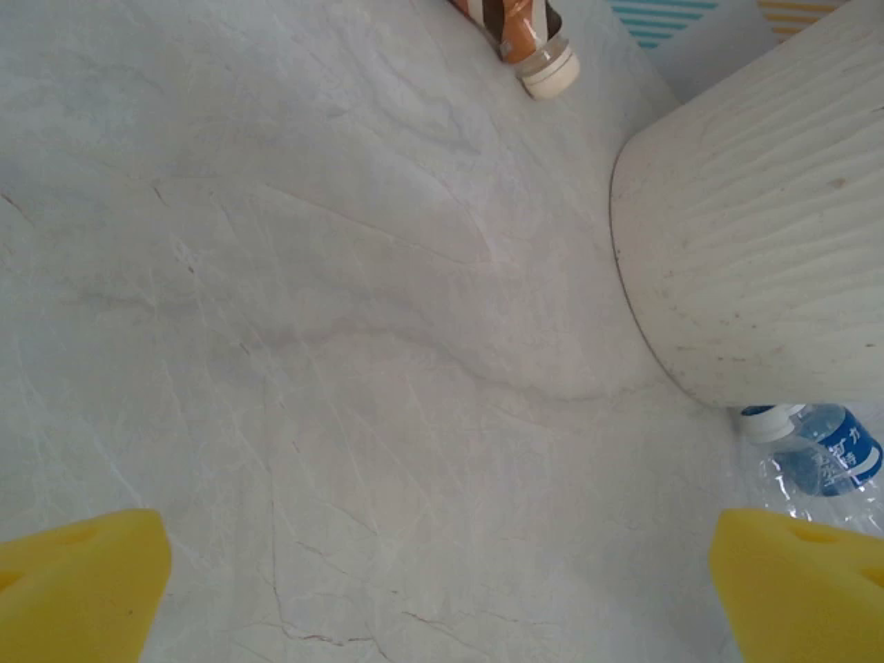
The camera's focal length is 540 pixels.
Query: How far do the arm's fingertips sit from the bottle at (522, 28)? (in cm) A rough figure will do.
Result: About 28 cm.
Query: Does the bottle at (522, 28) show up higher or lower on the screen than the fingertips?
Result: Higher.
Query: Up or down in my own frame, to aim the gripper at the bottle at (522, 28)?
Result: Up.
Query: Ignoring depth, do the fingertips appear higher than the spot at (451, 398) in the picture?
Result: No.
